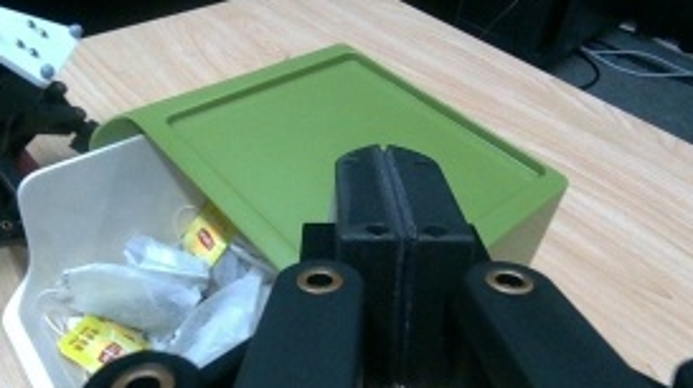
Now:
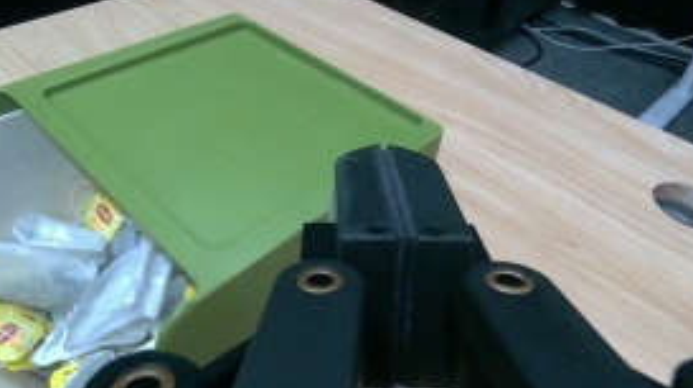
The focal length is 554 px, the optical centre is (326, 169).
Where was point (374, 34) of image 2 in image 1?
[450, 58]
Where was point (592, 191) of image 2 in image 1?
[684, 238]
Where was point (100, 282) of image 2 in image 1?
[206, 310]
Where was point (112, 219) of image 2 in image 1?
[214, 244]
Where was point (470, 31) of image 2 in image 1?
[528, 52]
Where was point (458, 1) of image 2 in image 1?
[517, 20]
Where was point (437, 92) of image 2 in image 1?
[518, 123]
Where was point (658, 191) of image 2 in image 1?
out of view
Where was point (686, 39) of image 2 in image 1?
out of view
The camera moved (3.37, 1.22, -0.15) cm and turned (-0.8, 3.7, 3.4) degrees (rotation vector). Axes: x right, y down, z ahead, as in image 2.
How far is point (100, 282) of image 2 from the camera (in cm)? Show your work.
Same point in image 1: (206, 310)
Lens distortion: small
With the camera's turn undone = (206, 310) rotated by (0.8, -3.7, -3.4) degrees = (177, 312)
Parallax in x = 177 - 100 = 77 px
Pixels from centre = 177 - 326 = -149 px
Depth = (focal length * move right - pixels from centre * move ahead) / parallax = (554 * 3.37 - (-149) * (-0.15)) / 77 = (1866.98 - 22.35) / 77 = 1844.63 / 77 = 24.0 cm
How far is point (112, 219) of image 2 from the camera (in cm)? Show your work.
Same point in image 1: (214, 244)
Lens distortion: small
With the camera's turn undone = (214, 244) rotated by (0.8, -3.7, -3.4) degrees = (181, 245)
Parallax in x = 181 - 112 = 69 px
Pixels from centre = 181 - 326 = -145 px
Depth = (focal length * move right - pixels from centre * move ahead) / parallax = (554 * 3.37 - (-145) * (-0.15)) / 69 = (1866.98 - 21.75) / 69 = 1845.23 / 69 = 26.7 cm
